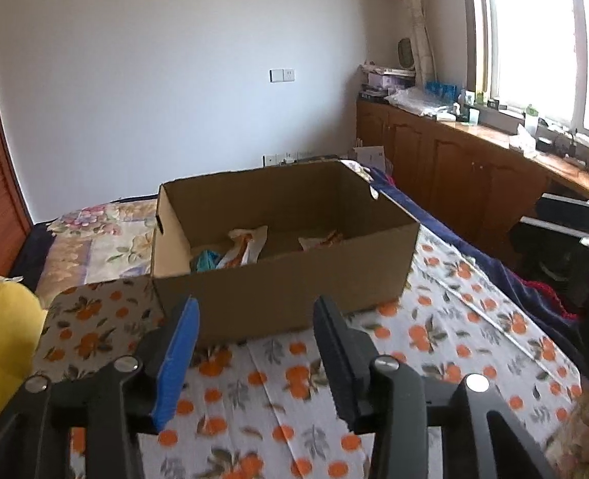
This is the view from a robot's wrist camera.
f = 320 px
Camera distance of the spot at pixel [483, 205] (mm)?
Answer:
Close to 1382 millimeters.
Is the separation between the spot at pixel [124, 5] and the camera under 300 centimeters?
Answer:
Yes
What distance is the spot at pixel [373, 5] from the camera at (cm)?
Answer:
Close to 181.2 centimeters.
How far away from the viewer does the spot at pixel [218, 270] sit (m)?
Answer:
Depth: 0.283 meters.
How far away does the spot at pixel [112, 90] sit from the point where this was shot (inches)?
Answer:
59.7 inches from the camera.
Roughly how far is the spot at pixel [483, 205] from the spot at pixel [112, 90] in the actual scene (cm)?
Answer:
It's about 217.9 centimeters.
